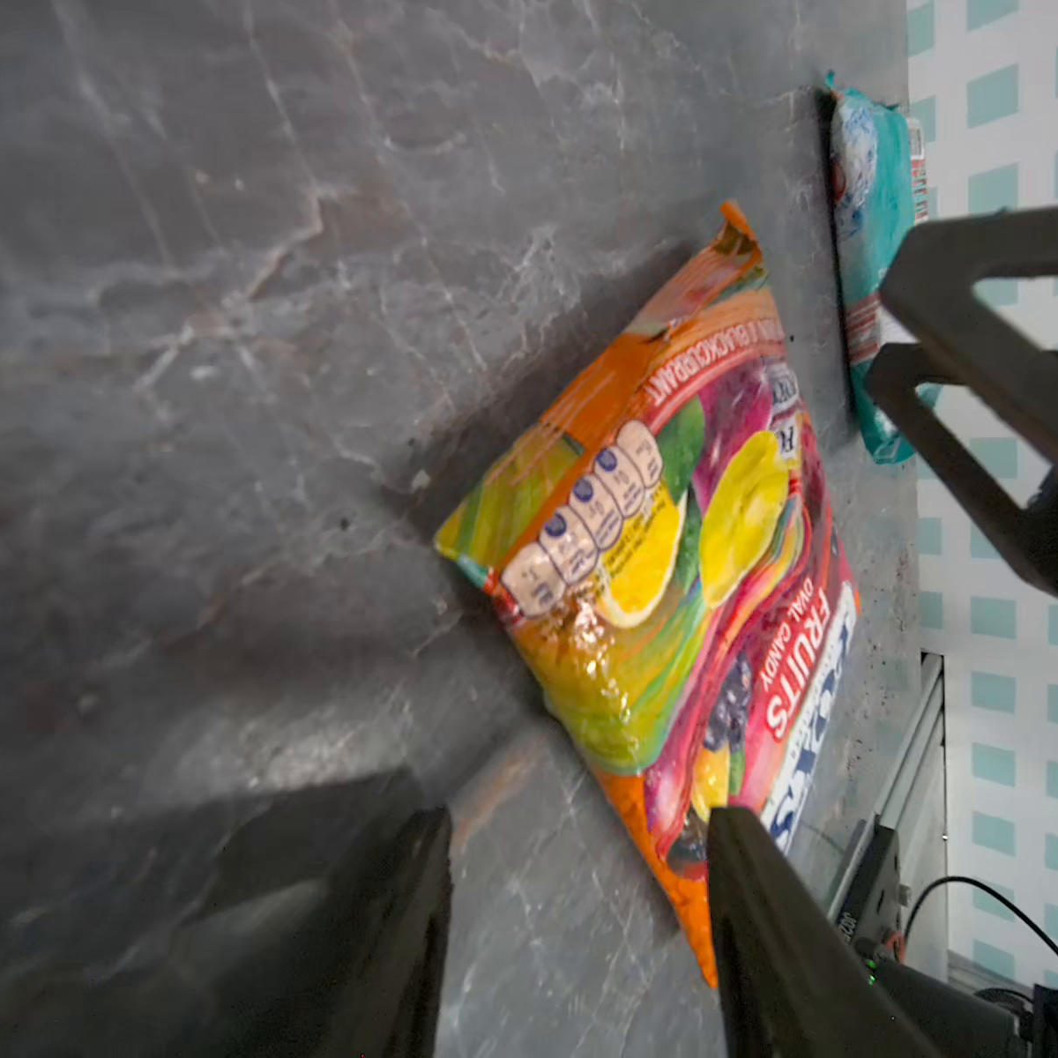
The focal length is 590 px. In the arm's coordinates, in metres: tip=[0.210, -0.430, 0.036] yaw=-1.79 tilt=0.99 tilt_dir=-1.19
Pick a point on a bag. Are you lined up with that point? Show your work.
Bag: pixel (647, 545)
Spot straight below the gripper: (482, 811)
Error right in the picture ≈ 0.017 m
Error up in the picture ≈ 0.046 m
Picture right, in the arm's axes = (cos(yaw), sin(yaw)) = (cos(-1.79), sin(-1.79)) = (-0.217, -0.976)
Picture up, in the arm's axes = (-sin(yaw), cos(yaw)) = (0.976, -0.217)
Move = error right · picture right + error up · picture up = 0.017 · (-0.217, -0.976) + 0.046 · (0.976, -0.217) = (0.041, -0.027) m
Goal = tip + move = (0.210, -0.430) + (0.041, -0.027) = (0.251, -0.457) m
Length of the move = √(0.041² + (-0.027)²) = 0.049 m
Lined up (within 0.02 m)? 0.049 ≥ 0.02, so no
